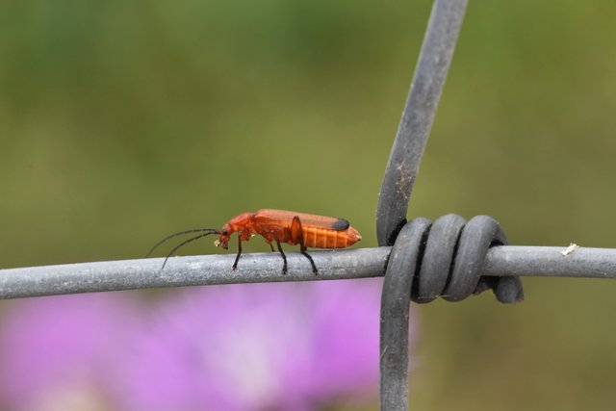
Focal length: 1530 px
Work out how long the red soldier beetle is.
17mm.
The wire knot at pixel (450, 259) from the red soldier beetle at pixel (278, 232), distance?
20mm.
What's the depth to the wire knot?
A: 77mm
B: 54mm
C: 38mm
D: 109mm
D
